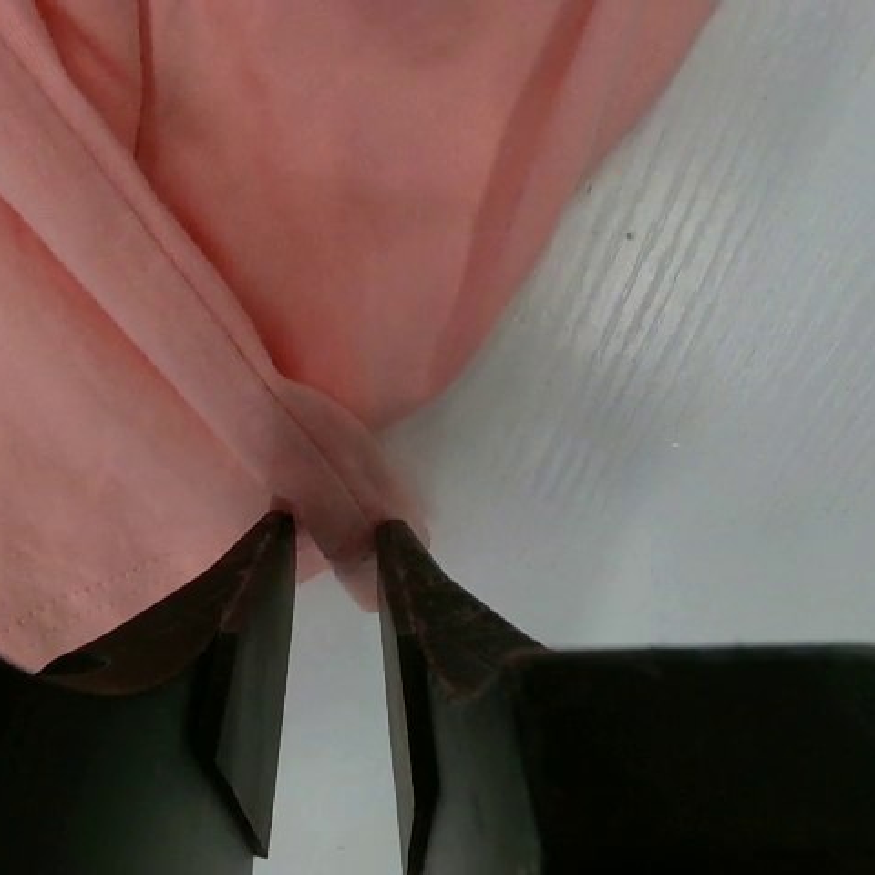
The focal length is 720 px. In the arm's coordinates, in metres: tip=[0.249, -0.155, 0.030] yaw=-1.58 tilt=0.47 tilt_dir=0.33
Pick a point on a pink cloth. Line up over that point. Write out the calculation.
Pink cloth: at (123, 259)
Spot straight below the gripper: (336, 525)
Gap right in the picture: about -0.032 m
Gap up in the picture: about 0.058 m
Picture right, in the arm's axes = (cos(yaw), sin(yaw)) = (cos(-1.58), sin(-1.58)) = (-0.009, -1.000)
Picture up, in the arm's axes = (-sin(yaw), cos(yaw)) = (1.000, -0.009)
Move = gap right * picture right + gap up * picture up = -0.032 * (-0.009, -1.000) + 0.058 * (1.000, -0.009) = (0.058, 0.031) m
Target = tip + move = (0.249, -0.155) + (0.058, 0.031) = (0.307, -0.124) m
Distance to move = sqrt(0.058^2 + 0.031^2) = 0.066 m
Lined up already (within 0.02 m)? 0.066 >= 0.02, so no
